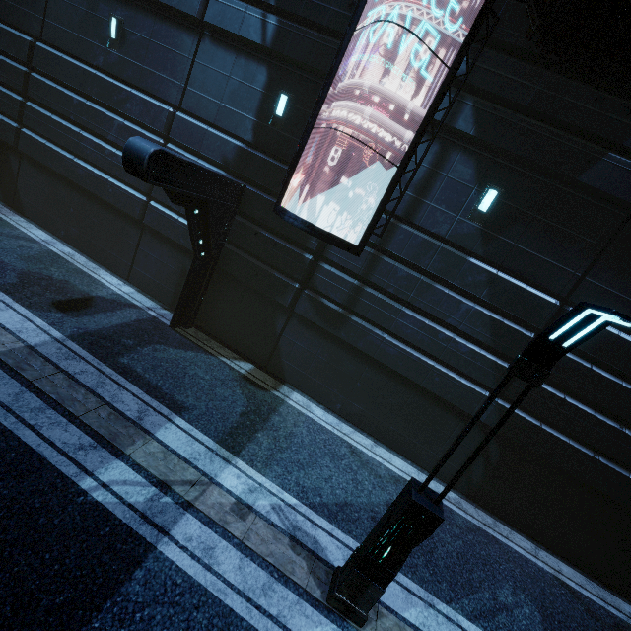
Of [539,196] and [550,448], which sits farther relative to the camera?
[550,448]

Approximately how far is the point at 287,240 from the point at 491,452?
836 cm

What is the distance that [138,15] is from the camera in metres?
9.52

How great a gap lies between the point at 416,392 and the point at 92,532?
302 inches

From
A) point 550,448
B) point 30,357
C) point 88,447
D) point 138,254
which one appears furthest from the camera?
point 138,254

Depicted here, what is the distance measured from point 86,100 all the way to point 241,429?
38.6ft

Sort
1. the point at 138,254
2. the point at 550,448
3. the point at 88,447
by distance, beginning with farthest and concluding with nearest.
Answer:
the point at 138,254
the point at 550,448
the point at 88,447

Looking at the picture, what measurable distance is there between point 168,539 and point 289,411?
4.52 metres

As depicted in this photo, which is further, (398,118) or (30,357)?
(398,118)

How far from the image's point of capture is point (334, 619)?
4.89 m

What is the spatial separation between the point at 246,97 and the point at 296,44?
1.85m

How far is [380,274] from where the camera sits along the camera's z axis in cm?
860

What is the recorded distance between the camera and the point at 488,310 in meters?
8.06

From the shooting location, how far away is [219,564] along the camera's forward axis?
4.82 meters

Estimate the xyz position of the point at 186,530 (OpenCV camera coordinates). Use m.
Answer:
(-2.05, 3.43, 5.02)

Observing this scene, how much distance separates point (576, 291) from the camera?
7.57 meters

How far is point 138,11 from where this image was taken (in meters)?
9.49

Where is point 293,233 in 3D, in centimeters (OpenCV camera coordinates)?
(-64, -237, 909)

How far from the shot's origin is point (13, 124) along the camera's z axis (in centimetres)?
1139

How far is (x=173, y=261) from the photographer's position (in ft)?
35.1

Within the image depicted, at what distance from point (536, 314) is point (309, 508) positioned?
693 centimetres

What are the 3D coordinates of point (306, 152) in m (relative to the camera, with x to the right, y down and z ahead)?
(-0.26, -4.55, 8.80)
